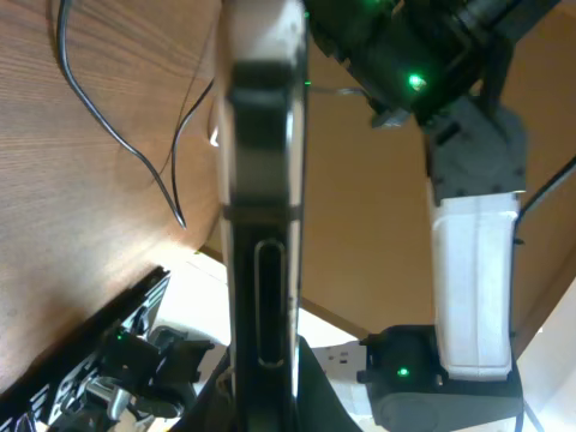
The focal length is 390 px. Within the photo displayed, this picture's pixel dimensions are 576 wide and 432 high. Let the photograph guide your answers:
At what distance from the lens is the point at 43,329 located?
36.7 centimetres

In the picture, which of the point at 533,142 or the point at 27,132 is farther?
the point at 533,142

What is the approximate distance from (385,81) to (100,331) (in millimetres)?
434

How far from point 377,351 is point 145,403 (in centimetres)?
27.7

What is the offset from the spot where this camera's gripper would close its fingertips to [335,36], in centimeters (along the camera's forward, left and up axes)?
(16.1, -3.5, 15.2)

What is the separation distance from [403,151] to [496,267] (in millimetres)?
600

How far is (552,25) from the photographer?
2.530 feet

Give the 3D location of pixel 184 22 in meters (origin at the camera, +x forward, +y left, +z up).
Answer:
(0.360, 0.097, 0.181)

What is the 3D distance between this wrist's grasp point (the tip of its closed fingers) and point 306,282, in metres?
0.888

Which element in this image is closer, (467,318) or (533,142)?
(467,318)

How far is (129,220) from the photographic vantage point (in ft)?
1.469

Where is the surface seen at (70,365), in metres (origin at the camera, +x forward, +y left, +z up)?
(0.408, 0.234, -0.161)

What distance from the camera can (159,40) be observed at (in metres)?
0.330

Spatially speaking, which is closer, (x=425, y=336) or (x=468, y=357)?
(x=468, y=357)

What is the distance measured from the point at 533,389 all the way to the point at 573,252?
247.0 cm

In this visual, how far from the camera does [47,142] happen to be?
0.834 ft

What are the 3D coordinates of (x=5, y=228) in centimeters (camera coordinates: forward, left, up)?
(25.3, 18.9, -0.8)

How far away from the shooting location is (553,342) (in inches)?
105.07

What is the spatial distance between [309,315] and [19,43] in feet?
2.842

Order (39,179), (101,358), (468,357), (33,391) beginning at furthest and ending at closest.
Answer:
(101,358) → (33,391) → (468,357) → (39,179)

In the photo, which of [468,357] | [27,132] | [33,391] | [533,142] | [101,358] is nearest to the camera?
[27,132]

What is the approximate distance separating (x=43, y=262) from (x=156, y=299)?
13.18 inches

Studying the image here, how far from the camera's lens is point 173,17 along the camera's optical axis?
0.337m

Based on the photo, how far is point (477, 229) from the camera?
288 mm

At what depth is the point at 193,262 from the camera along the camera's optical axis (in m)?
0.931

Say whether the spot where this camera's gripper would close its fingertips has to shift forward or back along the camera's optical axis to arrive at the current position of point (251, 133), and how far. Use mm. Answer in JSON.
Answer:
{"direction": "back", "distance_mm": 47}

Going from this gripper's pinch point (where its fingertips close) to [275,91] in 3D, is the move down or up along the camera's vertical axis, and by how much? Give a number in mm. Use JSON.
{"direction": "up", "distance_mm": 49}
